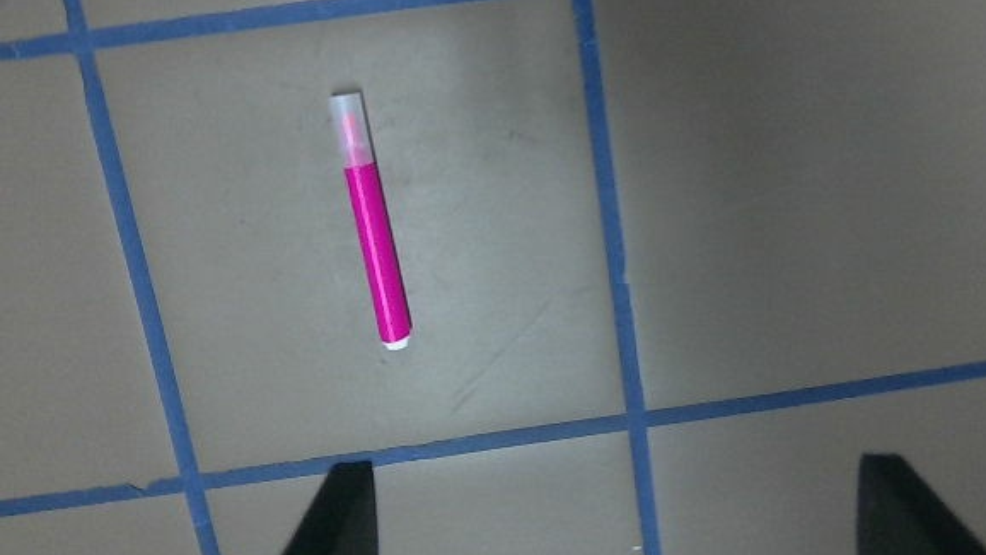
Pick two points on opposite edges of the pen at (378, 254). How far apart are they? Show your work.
Real span ≈ 13.4 cm
Edge pixels: (344, 94), (399, 349)
Span in the image = √((399 - 344)² + (349 - 94)²) = 261 px
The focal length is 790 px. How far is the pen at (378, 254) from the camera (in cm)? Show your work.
Depth = focal length · real span / span in the image = 790 · 13.4 / 261 = 40.6 cm
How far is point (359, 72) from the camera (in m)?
0.39
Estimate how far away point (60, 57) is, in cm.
37.9
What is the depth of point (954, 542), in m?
0.11
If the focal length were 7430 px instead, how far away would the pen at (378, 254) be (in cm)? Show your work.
Depth = focal length · real span / span in the image = 7430 · 13.4 / 261 = 381.5 cm
